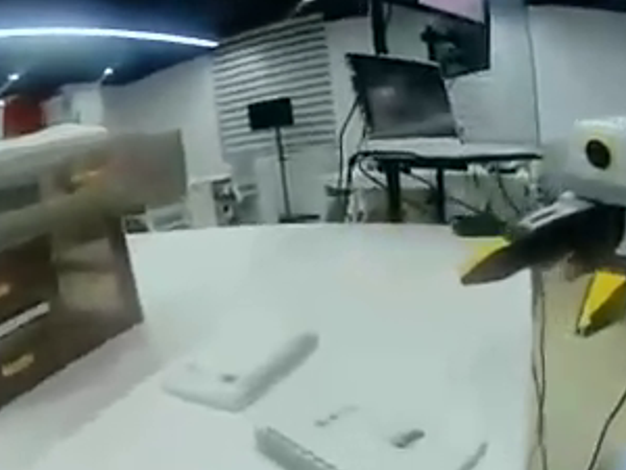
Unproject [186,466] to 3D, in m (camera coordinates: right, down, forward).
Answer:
(-0.078, 0.136, 0.231)

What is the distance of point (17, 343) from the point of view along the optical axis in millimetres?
324

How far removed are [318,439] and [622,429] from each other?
1.640 meters

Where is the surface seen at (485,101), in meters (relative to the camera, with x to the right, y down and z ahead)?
(1.769, -1.492, 4.280)

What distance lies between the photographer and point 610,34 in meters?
3.541

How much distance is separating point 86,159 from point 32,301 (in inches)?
5.88

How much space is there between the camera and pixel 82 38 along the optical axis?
410.5 cm

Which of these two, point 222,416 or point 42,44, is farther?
point 42,44

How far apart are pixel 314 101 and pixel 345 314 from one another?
5036 mm

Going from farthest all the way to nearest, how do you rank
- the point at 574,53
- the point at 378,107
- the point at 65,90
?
the point at 65,90 > the point at 574,53 > the point at 378,107

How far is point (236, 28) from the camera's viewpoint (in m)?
5.066

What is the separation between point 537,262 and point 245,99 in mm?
5488

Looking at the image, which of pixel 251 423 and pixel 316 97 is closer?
pixel 251 423

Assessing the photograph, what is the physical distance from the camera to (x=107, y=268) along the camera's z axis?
0.431m

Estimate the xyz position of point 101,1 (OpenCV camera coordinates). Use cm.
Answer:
(-193.8, -234.7, 341.7)

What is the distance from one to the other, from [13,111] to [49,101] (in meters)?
0.511

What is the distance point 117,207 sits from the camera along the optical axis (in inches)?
12.97

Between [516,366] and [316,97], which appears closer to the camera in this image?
[516,366]

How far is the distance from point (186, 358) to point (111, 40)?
5.241 m

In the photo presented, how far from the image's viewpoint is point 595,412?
1376 millimetres

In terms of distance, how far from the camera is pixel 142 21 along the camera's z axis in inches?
165.00

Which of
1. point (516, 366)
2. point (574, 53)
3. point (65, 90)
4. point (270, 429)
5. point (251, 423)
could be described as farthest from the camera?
point (65, 90)

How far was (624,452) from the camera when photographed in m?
0.374
